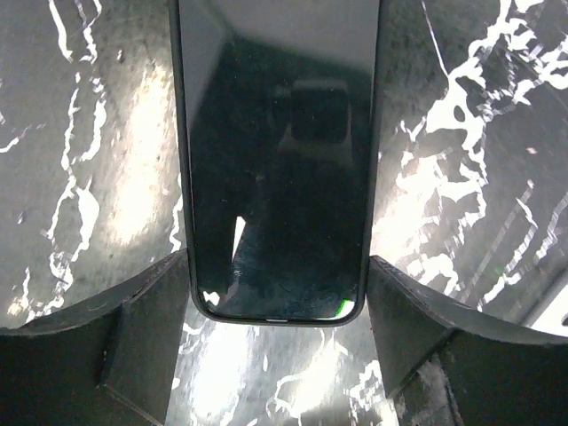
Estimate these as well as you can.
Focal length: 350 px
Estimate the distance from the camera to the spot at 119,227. 16.8 centimetres.
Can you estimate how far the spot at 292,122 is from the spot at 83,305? 8.4 centimetres.
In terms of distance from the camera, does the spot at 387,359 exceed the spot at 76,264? No.
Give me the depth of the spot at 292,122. 12.1 centimetres.
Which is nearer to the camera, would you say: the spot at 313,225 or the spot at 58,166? The spot at 313,225.
